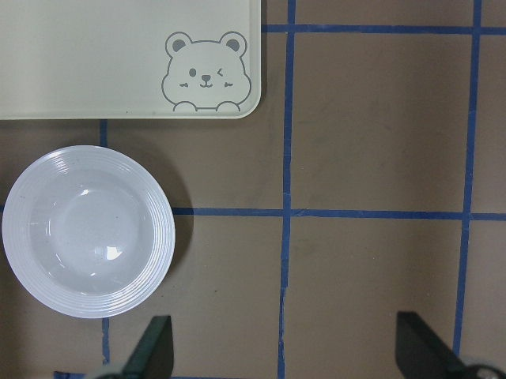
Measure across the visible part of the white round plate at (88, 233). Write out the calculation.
Actual size ≈ 22.2 cm
Edge pixels: (88, 146), (88, 317)
Apparent size = 317 − 146 = 171 px
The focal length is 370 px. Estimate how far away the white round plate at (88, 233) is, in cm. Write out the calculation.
Distance = focal length × actual size ÷ apparent size = 370 × 22.2 ÷ 171 = 48.0 cm
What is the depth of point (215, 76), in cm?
47.6
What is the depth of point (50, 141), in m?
0.49
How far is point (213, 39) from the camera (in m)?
0.47
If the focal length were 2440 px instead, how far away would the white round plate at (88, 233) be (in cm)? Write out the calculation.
Distance = focal length × actual size ÷ apparent size = 2440 × 22.2 ÷ 171 = 316.8 cm
